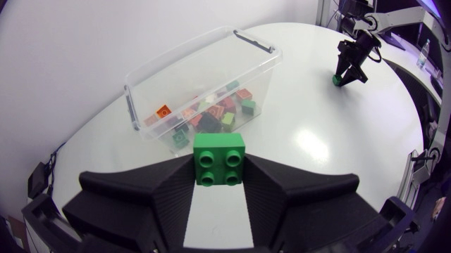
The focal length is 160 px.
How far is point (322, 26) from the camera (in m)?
0.694
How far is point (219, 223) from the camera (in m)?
0.259
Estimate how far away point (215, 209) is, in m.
0.277
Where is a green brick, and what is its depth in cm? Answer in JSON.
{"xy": [219, 156], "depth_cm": 9.4}
